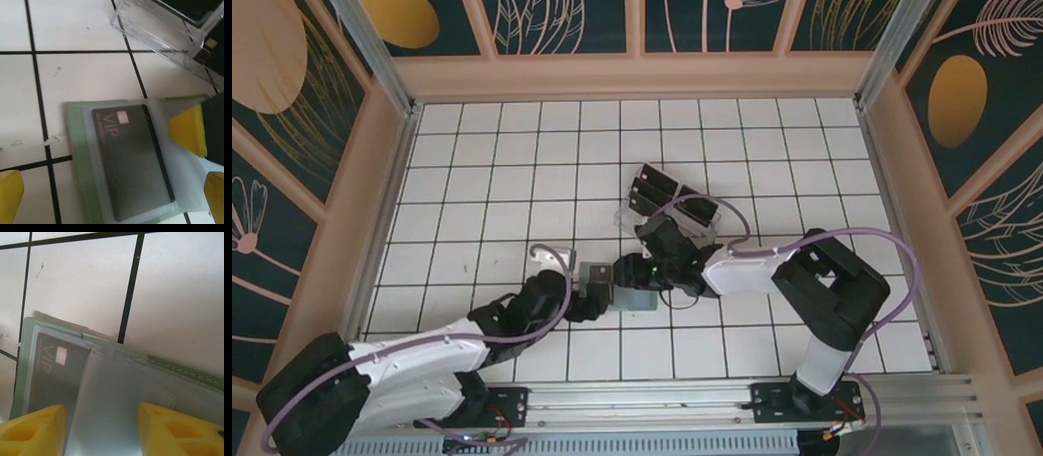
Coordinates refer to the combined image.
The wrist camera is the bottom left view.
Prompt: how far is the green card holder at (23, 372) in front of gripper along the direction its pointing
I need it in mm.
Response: 56mm

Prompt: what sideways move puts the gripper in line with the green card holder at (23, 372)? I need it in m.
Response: 0.063m to the left

